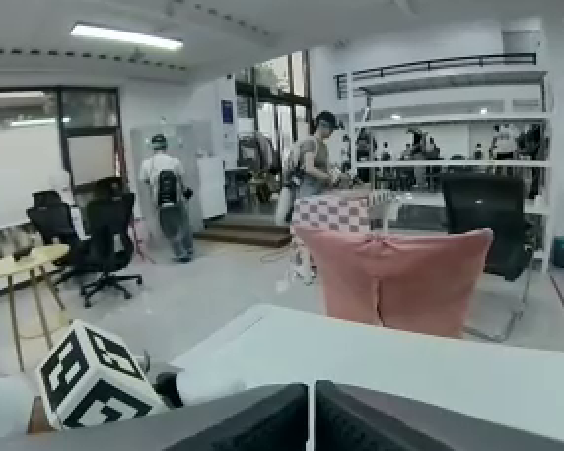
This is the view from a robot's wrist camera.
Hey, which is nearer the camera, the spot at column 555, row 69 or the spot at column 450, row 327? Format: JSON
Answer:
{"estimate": "spot at column 450, row 327"}
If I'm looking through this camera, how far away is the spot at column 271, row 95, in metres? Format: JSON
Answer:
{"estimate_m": 5.88}
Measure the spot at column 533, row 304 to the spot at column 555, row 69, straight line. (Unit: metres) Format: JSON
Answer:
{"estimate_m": 2.57}
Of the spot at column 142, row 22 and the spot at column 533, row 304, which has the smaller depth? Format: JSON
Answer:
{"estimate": "spot at column 533, row 304"}
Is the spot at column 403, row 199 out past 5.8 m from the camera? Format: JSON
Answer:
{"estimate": false}
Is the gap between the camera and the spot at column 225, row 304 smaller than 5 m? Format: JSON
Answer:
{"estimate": true}
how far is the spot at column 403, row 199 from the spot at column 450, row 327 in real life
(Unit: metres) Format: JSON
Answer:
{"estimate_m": 2.29}
